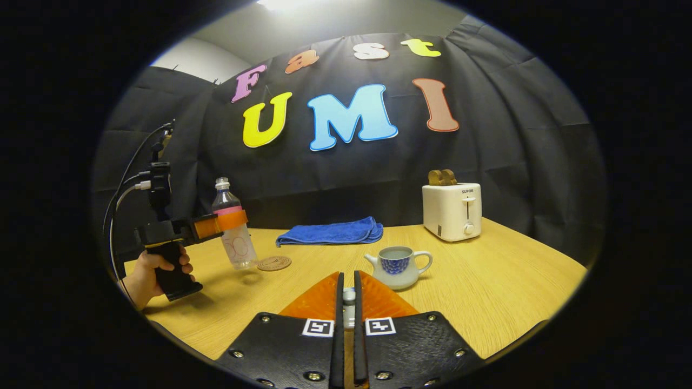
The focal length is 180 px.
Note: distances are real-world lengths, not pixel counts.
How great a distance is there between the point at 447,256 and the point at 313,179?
1.813ft

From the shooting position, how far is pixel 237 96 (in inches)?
28.76

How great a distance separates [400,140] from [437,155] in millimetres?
158

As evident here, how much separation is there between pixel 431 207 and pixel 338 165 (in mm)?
377

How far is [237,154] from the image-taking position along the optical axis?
0.710 m

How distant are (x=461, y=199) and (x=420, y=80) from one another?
640 millimetres

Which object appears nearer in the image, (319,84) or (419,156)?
(419,156)

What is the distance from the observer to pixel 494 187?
0.517 metres

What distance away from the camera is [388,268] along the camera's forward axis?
23.6 centimetres

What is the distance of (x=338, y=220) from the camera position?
67.9 cm

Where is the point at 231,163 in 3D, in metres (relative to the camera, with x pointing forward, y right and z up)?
(0.716, -0.579, 0.202)

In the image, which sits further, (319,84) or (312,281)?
(319,84)

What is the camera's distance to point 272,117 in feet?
2.235

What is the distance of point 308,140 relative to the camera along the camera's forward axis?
2.169 feet

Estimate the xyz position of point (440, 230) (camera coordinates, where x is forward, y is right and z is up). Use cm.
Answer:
(41.1, 25.4, -9.7)

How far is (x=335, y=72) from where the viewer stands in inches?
25.00

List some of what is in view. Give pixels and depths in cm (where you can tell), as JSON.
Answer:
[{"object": "round brown coaster", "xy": [274, 263], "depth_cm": 38.5}, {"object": "small white lid", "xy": [349, 303], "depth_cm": 9.2}, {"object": "white toaster", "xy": [451, 210], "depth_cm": 37.5}, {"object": "bottle", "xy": [238, 248], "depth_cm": 26.7}, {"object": "wooden table", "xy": [486, 281]}, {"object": "folded blue cloth", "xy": [331, 232], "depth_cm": 58.2}]

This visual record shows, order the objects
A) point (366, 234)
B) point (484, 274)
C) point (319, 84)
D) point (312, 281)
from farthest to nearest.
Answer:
point (319, 84), point (366, 234), point (312, 281), point (484, 274)
